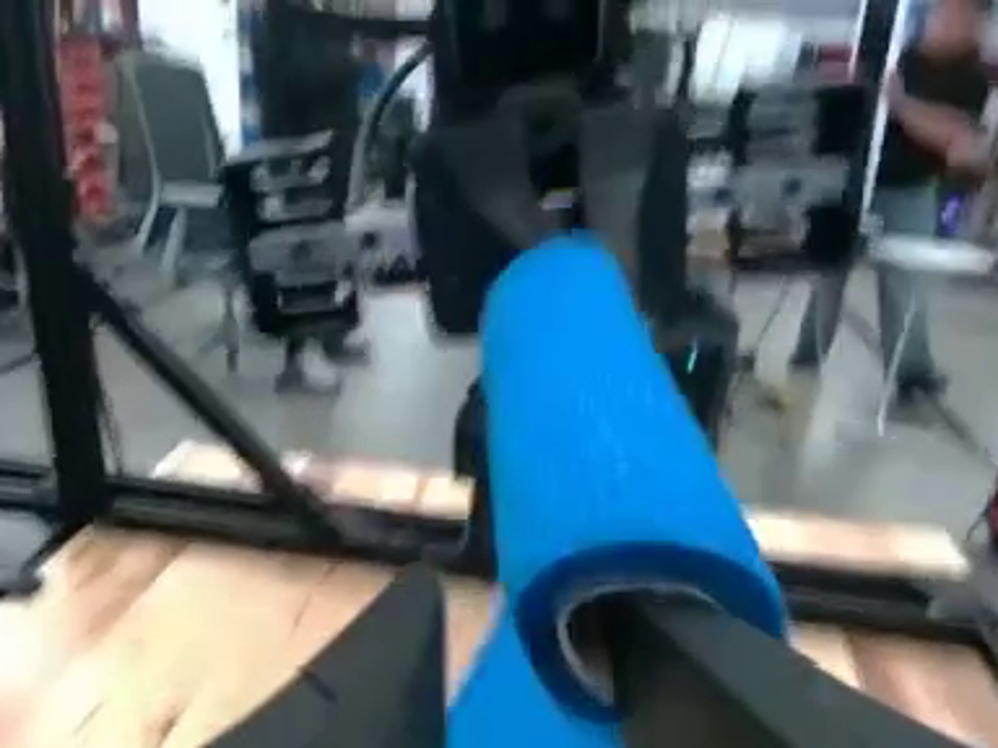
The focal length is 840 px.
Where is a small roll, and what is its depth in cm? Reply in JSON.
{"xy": [617, 510], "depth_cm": 9.4}
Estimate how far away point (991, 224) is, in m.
5.33
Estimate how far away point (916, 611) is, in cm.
63.5
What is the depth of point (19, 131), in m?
0.59
